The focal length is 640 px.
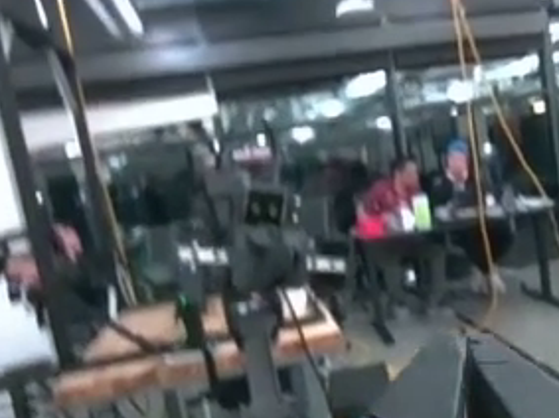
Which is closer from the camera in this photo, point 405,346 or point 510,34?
point 405,346

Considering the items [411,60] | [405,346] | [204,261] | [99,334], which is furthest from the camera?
[411,60]

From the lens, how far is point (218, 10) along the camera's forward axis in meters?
4.41

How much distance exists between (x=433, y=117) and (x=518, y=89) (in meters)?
0.68

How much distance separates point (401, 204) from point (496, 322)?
1.11 metres

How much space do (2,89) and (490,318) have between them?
3526 mm

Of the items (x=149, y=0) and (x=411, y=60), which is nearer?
(x=149, y=0)

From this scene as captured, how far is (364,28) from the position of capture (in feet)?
14.76

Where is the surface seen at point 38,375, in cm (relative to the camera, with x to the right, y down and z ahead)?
(-65.5, 46.8, 192.2)

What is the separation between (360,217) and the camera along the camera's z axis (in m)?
4.58

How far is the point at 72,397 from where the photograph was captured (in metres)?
1.77

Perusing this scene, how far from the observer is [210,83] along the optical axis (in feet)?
14.28

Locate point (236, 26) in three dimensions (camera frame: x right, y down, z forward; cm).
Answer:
(-25.5, -118.3, 443.2)

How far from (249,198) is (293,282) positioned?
10.8 centimetres

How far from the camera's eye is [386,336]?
4.55 m

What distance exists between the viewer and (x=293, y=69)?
4.52 metres

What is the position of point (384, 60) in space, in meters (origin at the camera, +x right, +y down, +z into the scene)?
(0.742, -1.043, 4.545)

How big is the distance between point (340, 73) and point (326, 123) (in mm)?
367

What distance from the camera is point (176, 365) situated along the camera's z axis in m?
1.78

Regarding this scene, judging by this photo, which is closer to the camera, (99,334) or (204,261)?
(204,261)

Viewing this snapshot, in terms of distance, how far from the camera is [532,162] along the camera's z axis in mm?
4709

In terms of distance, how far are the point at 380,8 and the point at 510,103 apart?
1178mm

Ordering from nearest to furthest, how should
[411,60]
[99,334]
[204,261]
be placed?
1. [204,261]
2. [99,334]
3. [411,60]
